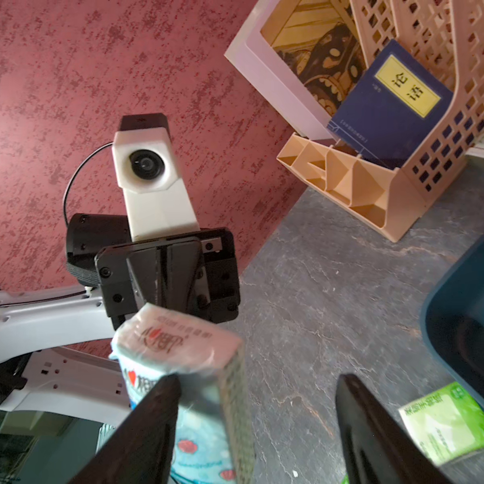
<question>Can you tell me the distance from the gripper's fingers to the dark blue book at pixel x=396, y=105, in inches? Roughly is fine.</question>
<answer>17in from the fingertips.</answer>
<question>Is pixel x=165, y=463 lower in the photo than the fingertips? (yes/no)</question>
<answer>Yes.</answer>
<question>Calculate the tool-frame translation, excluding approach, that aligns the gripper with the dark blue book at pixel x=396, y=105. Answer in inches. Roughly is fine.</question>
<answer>It's 8in to the right and 3in up.</answer>
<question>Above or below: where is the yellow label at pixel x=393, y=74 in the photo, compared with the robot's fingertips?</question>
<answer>In the photo, the yellow label at pixel x=393, y=74 is above the robot's fingertips.</answer>
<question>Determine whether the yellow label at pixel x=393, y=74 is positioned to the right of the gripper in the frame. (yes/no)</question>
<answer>yes</answer>
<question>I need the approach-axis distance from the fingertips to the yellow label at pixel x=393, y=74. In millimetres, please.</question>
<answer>Around 375mm to go.</answer>
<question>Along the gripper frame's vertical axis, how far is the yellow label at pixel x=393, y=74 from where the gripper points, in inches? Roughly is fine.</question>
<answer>Move the gripper 4in up.</answer>
